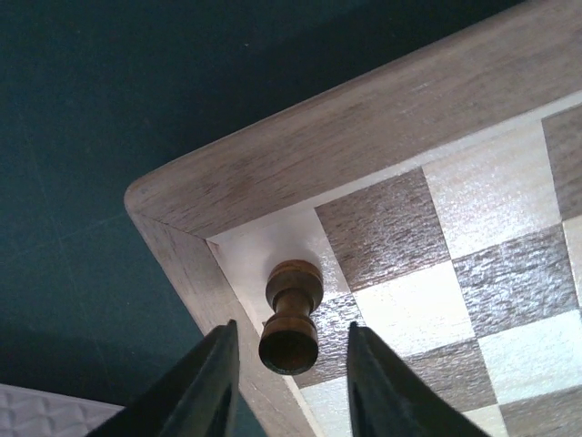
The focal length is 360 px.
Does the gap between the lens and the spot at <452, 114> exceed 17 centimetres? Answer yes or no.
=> No
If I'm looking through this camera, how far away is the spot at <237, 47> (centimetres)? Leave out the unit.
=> 10.8
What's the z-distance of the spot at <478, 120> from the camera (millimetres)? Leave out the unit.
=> 88
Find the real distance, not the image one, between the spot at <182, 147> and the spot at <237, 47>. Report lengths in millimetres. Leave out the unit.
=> 37
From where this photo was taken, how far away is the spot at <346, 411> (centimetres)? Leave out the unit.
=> 12.6
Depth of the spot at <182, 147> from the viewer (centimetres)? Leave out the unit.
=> 12.0
